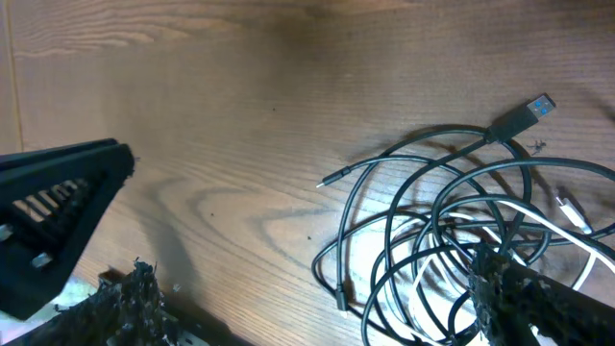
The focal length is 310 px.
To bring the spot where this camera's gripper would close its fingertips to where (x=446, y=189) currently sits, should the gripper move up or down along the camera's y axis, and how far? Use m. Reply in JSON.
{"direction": "up", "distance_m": 0.021}

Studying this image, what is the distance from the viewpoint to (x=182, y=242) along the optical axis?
443mm

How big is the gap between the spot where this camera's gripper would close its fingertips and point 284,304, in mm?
287

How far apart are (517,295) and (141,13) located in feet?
1.67

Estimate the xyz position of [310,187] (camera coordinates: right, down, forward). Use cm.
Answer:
(0.6, 1.7, 31.7)

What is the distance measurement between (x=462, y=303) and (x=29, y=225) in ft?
0.94

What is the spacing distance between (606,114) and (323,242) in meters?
0.24

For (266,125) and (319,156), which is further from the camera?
(266,125)

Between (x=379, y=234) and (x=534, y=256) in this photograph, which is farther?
(x=379, y=234)

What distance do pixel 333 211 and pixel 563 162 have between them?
181 mm

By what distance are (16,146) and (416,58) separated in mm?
884

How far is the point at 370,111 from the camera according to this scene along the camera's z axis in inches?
10.80

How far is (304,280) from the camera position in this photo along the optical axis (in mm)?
337

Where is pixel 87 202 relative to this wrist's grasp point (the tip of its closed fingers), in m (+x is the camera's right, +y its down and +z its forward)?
(-0.109, -0.019, 0.061)

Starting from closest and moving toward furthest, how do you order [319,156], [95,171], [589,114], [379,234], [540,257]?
[95,171], [589,114], [540,257], [379,234], [319,156]

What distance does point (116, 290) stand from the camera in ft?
0.25

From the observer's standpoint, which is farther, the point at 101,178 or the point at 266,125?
the point at 266,125

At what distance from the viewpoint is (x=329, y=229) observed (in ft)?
1.02

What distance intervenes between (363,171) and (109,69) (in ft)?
1.45

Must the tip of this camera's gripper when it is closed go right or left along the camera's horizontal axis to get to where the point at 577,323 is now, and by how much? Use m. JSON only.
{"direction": "right", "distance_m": 0.052}

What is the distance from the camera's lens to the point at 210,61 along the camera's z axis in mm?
367

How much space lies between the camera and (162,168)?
0.44m

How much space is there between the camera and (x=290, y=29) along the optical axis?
0.30 meters

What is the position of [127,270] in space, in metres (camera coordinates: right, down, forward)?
(-0.308, 0.172, 0.537)

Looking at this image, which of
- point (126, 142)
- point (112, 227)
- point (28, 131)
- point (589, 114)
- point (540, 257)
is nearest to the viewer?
point (589, 114)

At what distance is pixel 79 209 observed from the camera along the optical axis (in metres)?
0.15

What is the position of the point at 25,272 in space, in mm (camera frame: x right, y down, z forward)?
(-122, 44, 135)
